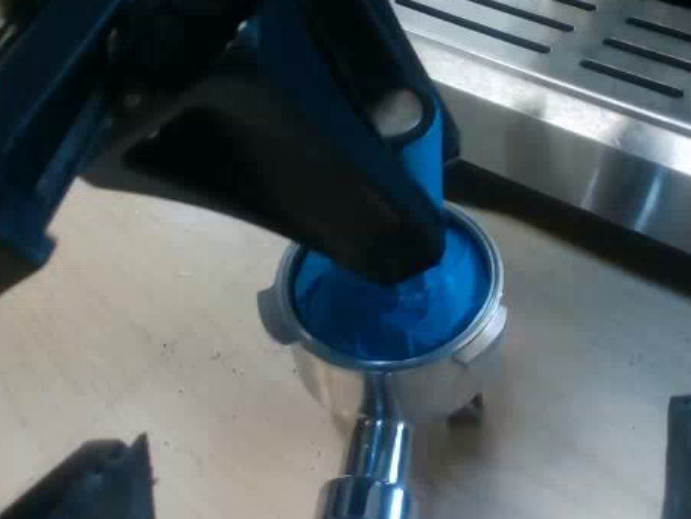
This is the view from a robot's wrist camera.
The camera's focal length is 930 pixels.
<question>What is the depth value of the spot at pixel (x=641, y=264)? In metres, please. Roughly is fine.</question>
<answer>0.32m</answer>
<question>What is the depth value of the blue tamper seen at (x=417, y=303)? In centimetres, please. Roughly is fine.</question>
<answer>23cm</answer>
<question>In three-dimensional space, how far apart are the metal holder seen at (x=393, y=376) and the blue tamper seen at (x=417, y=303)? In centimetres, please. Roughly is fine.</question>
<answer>2cm</answer>
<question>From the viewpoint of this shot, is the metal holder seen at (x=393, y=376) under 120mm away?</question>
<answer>no</answer>
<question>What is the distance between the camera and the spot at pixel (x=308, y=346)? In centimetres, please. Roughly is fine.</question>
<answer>23cm</answer>
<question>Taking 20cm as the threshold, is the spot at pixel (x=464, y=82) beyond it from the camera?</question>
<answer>yes</answer>
